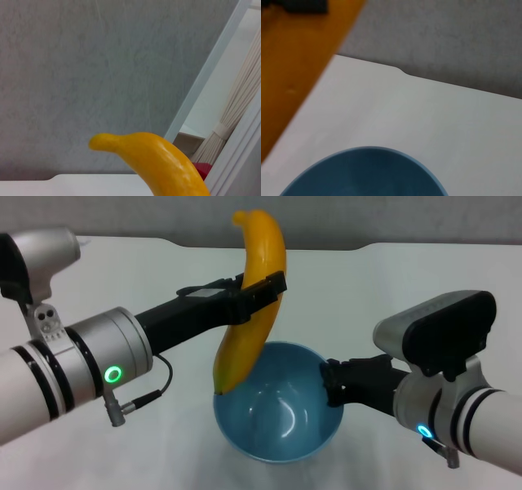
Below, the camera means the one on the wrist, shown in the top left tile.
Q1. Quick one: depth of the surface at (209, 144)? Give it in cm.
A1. 318.6 cm from the camera.

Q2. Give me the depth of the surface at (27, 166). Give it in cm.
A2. I'd say 62.2 cm.

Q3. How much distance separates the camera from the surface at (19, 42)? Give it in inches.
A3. 19.0 in, roughly.

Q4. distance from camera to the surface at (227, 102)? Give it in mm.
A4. That's 3022 mm.

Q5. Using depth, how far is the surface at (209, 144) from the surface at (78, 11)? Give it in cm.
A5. Best guess: 300.0 cm.

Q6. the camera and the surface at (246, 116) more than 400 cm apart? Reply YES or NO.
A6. NO

